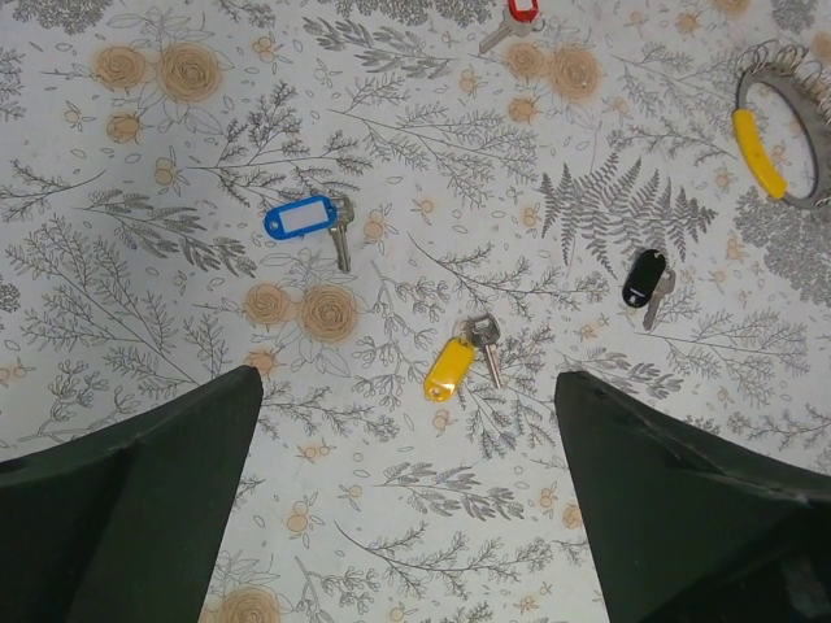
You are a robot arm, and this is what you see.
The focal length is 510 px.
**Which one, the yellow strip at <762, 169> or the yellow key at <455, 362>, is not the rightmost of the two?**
The yellow key.

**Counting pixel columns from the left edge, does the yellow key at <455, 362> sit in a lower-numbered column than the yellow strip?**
Yes.

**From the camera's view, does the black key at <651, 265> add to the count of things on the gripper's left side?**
No.

